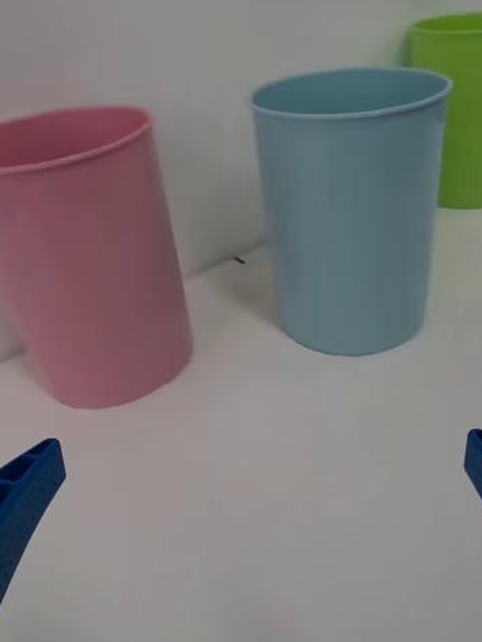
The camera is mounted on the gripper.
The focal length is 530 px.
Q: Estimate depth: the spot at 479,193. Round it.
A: approximately 0.69 m
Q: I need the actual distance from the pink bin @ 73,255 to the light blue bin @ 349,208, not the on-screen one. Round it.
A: approximately 0.21 m
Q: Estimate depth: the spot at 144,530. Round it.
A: approximately 0.38 m
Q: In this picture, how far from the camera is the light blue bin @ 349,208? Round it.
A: approximately 0.41 m
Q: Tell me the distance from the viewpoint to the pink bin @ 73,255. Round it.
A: approximately 0.40 m
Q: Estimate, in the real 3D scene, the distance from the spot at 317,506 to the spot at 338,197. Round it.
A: approximately 0.23 m
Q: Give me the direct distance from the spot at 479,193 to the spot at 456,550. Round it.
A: approximately 0.52 m
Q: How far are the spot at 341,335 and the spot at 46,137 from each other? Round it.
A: approximately 0.32 m
